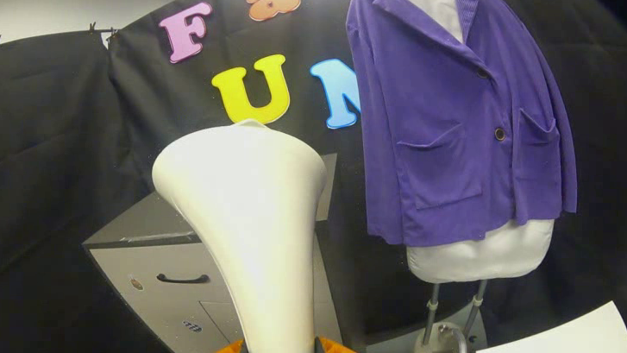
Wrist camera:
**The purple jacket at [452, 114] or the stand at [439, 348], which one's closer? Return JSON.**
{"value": "purple jacket"}

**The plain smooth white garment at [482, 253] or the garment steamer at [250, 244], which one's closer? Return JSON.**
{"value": "garment steamer"}

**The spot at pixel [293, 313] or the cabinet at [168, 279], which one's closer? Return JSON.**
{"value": "spot at pixel [293, 313]"}

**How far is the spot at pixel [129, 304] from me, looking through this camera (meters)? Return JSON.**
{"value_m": 0.456}

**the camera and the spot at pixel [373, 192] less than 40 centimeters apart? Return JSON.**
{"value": false}

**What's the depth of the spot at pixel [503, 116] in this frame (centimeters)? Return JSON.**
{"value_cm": 36.2}

